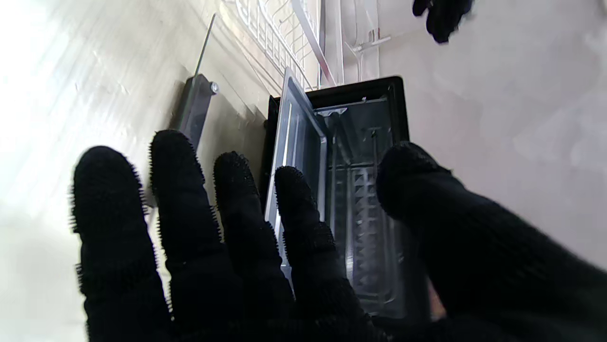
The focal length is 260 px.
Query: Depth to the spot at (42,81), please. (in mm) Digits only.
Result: 135
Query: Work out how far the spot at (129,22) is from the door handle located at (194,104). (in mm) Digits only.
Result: 70
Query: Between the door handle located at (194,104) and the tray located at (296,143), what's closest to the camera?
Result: door handle
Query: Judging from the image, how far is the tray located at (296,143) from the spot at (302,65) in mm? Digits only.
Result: 247
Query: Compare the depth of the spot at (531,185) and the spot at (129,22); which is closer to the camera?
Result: spot at (129,22)
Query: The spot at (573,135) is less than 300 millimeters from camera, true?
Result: No
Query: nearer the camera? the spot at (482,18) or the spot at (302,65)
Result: spot at (302,65)
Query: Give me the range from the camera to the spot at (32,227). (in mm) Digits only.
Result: 128
